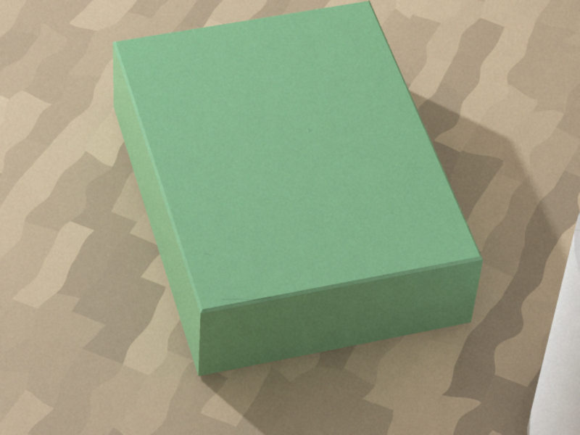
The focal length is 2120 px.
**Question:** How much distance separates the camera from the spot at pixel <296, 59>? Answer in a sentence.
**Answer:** The distance from the camera to the spot at pixel <296, 59> is 26.1 in.

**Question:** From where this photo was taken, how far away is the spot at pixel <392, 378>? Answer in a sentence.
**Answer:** The distance between the camera and the spot at pixel <392, 378> comes out to 24.6 in.

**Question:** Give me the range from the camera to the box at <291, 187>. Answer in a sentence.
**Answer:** Seen from the camera, the box at <291, 187> lies at a depth of 24.7 in.

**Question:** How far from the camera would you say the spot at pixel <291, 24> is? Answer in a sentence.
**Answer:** The camera depth at the spot at pixel <291, 24> is 26.5 in.

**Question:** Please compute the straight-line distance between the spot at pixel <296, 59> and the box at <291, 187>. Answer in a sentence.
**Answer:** As the crow flies, the spot at pixel <296, 59> to the box at <291, 187> is 2.1 in.

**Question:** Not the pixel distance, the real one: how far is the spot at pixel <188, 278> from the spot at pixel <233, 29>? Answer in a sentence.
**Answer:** The estimated distance from the spot at pixel <233, 29> to the spot at pixel <188, 278> is 4.0 in.

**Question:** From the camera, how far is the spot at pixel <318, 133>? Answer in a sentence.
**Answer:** From where the picture was taken, the spot at pixel <318, 133> is about 25.3 in away.

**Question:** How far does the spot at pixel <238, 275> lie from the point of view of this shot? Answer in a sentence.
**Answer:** From the viewpoint of this photo, the spot at pixel <238, 275> is 23.8 in away.

